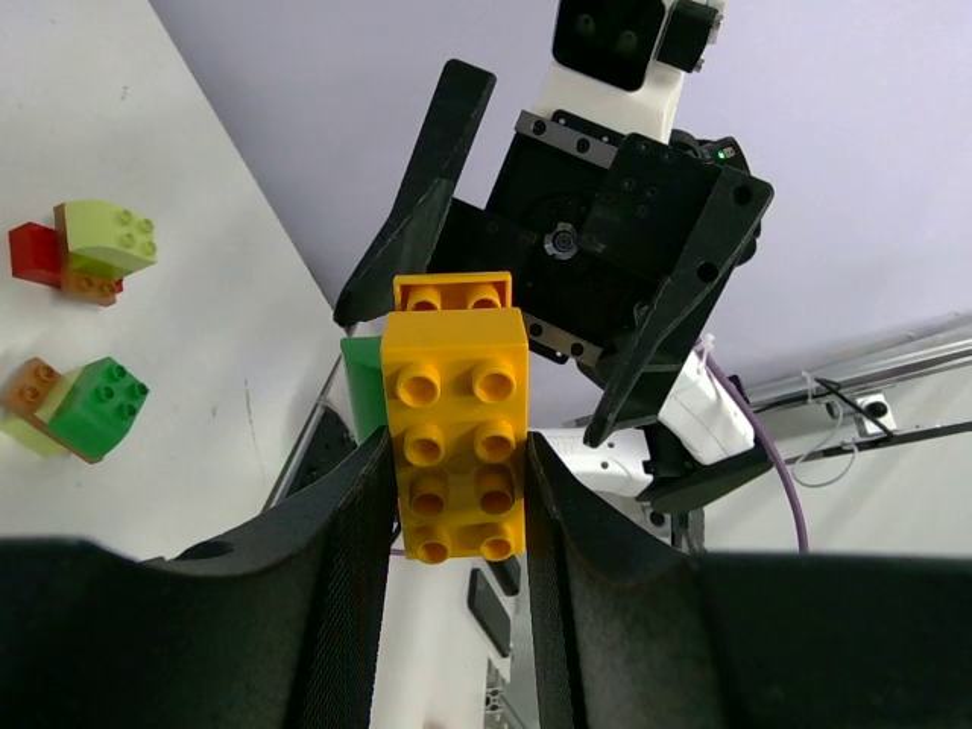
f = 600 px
1. How wide is the yellow brick from the gripper's point of view?
3.0 centimeters
2. Checking: how far is the yellow brick from my camera right now?
13.3 centimeters
